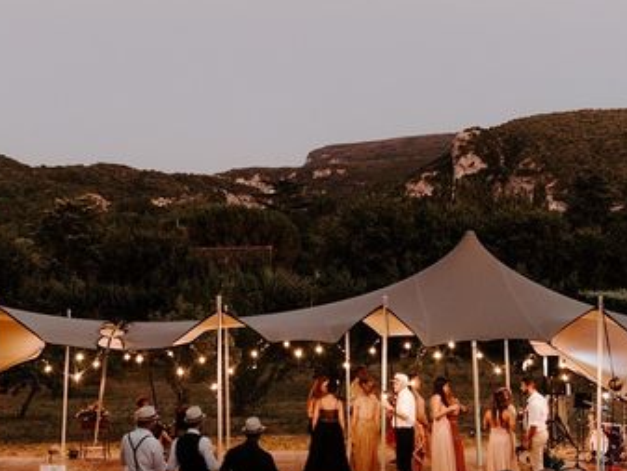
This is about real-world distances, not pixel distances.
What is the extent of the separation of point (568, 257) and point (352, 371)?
66.1 feet

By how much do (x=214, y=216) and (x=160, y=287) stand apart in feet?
85.0

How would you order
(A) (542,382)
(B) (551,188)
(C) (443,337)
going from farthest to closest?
(B) (551,188), (A) (542,382), (C) (443,337)

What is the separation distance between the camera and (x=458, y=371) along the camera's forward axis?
112ft

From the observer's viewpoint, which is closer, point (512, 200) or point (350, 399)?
point (350, 399)

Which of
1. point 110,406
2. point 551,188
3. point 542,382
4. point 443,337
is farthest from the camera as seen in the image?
point 551,188

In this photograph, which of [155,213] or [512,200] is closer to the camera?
[512,200]

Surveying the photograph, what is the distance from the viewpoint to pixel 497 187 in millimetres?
75853

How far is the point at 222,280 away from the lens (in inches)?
1194

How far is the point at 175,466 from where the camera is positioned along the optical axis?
11.2 meters

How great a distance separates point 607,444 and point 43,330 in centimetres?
808

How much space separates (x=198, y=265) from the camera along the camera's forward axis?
136ft

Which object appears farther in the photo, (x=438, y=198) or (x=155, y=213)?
(x=155, y=213)

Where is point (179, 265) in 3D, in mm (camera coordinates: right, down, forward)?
(-4394, 978, 42033)

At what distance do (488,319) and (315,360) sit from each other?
12260mm

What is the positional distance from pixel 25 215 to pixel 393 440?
63457 millimetres

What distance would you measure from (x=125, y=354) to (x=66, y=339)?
473cm

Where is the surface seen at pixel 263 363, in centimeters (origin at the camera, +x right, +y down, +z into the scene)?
(-100, 256, 2568)

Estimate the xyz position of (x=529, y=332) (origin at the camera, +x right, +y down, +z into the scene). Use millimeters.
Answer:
(2516, 1128, 15205)

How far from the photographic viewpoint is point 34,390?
2787cm

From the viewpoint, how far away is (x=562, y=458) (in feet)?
63.9

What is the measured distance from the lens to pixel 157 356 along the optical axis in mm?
30620

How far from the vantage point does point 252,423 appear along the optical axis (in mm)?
11001
